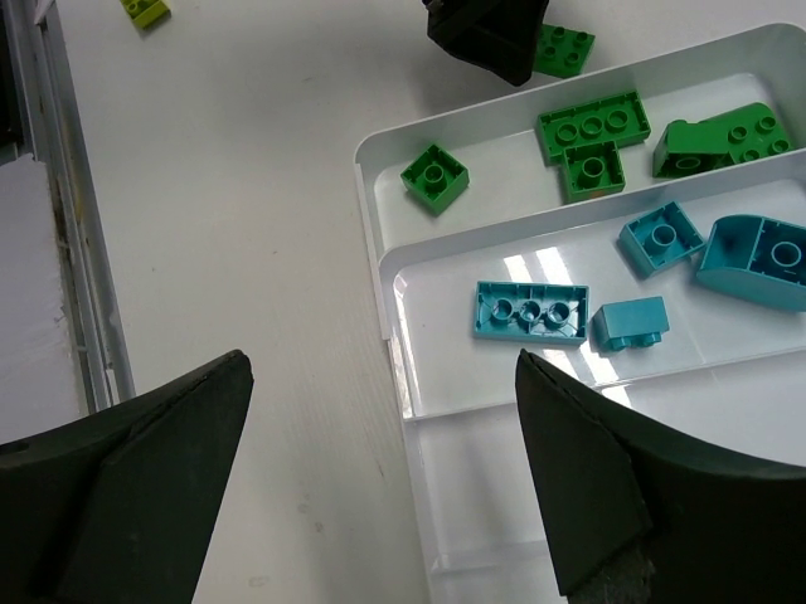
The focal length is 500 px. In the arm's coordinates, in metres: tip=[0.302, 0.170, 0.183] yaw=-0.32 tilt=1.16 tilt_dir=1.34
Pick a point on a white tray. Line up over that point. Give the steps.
White tray: pixel (378, 271)
Going straight down, the gripper lands at: (442, 405)
Error right in the image: about -0.034 m
Error up in the image: about 0.076 m
Image right, in the arm's axes = (cos(yaw), sin(yaw)) = (cos(-0.32), sin(-0.32)) = (0.949, -0.315)
Image up, in the arm's axes = (-sin(yaw), cos(yaw)) = (0.315, 0.949)
Move = error right * image right + error up * image up = -0.034 * (0.949, -0.315) + 0.076 * (0.315, 0.949) = (-0.008, 0.083) m
Goal = tip + move = (0.302, 0.170) + (-0.008, 0.083) = (0.294, 0.253) m
Distance to move = sqrt((-0.008)^2 + 0.083^2) = 0.083 m
Lined up to begin with (within 0.02 m)? 0.083 >= 0.02, so no
